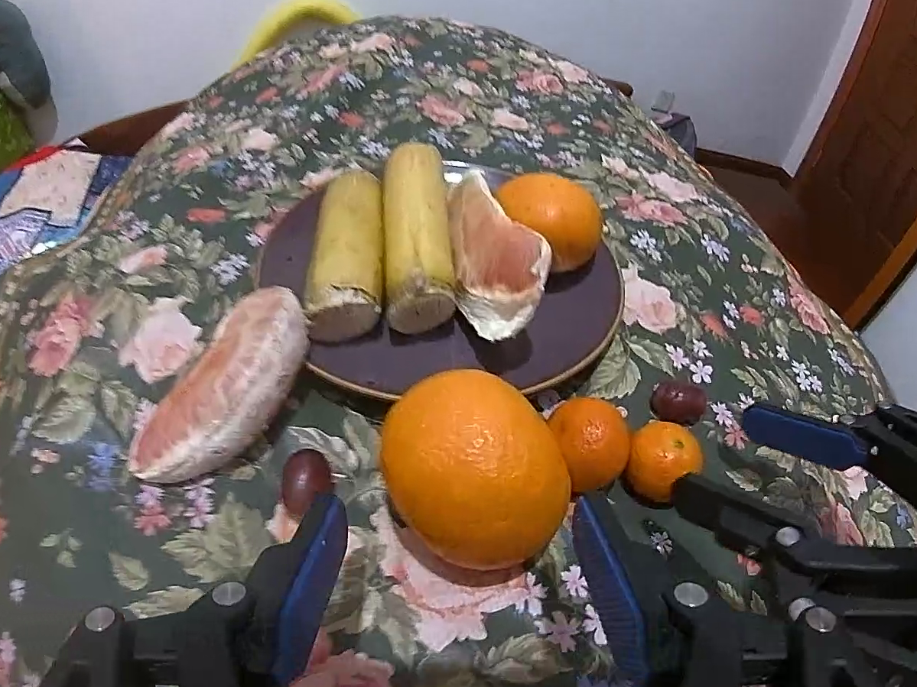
> If the dark red fruit @ [306, 474] is dragged toward the orange @ [471, 464], which side of the dark red fruit @ [306, 474] leads, left or right? Answer in JSON.
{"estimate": "right"}
> If the orange @ [471, 464] and the dark red fruit @ [306, 474] are sorted by x with reverse=False, which ends up last, the dark red fruit @ [306, 474] or the orange @ [471, 464]? Answer in JSON.
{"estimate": "the orange"}
